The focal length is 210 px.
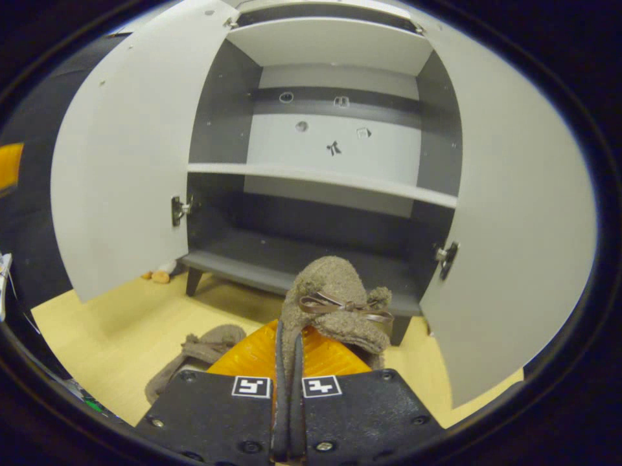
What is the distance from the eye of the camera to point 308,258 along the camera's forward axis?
16.32 inches

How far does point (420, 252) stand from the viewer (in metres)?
0.365

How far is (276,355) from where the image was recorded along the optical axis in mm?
92

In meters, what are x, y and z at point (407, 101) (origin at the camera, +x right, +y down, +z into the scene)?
(0.292, -0.422, 0.424)

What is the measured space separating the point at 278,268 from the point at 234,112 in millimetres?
455

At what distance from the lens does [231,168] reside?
29.8 centimetres

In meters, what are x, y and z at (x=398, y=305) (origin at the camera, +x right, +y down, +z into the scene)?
(0.137, 0.123, 0.279)

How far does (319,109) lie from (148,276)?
0.694 meters

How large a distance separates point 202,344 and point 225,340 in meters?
0.033

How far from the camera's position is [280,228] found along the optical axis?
1.879 feet

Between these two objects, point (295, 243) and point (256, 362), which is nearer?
point (256, 362)

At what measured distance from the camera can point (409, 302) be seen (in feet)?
0.946

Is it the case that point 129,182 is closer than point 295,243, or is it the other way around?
point 129,182

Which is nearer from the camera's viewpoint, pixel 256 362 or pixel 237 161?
pixel 256 362

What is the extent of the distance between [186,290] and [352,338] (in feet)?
1.356

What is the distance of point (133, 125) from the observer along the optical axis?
0.171 meters

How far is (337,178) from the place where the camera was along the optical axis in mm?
270
